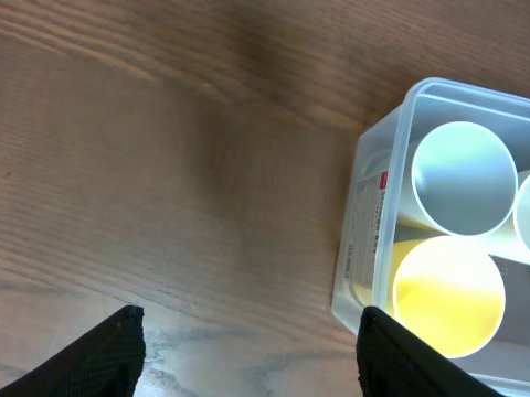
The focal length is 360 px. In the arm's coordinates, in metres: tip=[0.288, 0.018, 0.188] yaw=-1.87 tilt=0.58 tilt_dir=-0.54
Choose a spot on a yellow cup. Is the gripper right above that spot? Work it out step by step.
Yellow cup: at (447, 304)
Where the gripper would land: (205, 267)
Error right in the image ≈ 0.159 m
Error up in the image ≈ -0.020 m
Image right, in the arm's axes = (cos(yaw), sin(yaw)) = (cos(-1.87), sin(-1.87)) = (-0.295, -0.956)
Image up, in the arm's axes = (-sin(yaw), cos(yaw)) = (0.956, -0.295)
Move = error right × image right + error up × image up = 0.159 × (-0.295, -0.956) + (-0.020) × (0.956, -0.295) = (-0.066, -0.146) m
Goal = tip + move = (0.288, 0.018) + (-0.066, -0.146) = (0.222, -0.128) m
Length of the move = √((-0.066)² + (-0.146)²) = 0.160 m
Lined up (within 0.02 m)? 0.160 ≥ 0.02, so no
